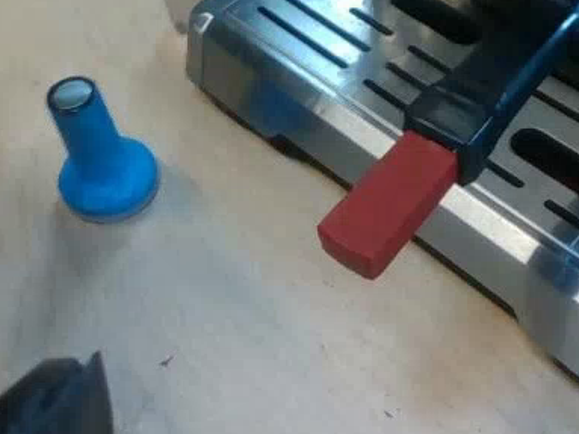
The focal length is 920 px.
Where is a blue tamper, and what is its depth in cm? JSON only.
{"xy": [102, 159], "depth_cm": 45.3}
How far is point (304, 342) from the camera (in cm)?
42.2
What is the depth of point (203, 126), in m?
0.510
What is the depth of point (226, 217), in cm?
47.0
